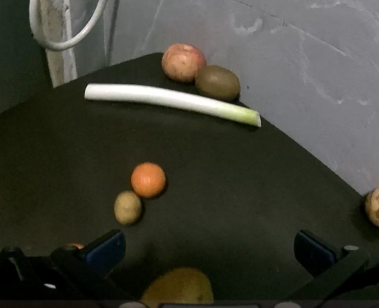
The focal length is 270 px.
So how far away from us is the spot at x=144, y=241 in this picture? No need to be exact.
about 23 cm

Give me the depth of the mango located at x=178, y=285. No need to be exact.
about 16 cm

Compared with the spot at x=186, y=275, is the spot at x=261, y=160 farther from the camera? Return a boolean.
true

Work out how far the spot at x=345, y=155 is from the camera's viewpoint. No need to be exact.
about 30 cm

For the spot at x=267, y=61 and the spot at x=222, y=195, which is farther from the camera?
the spot at x=267, y=61

Estimate the distance between the camera and the spot at x=154, y=153. No need to be exact.
about 31 cm

distance the spot at x=261, y=160 and the mango located at x=178, y=285
No need to be exact.
about 20 cm

Taking depth into account, what's the distance between the spot at x=345, y=155 and the spot at x=267, y=61? No need to be exact.
about 16 cm

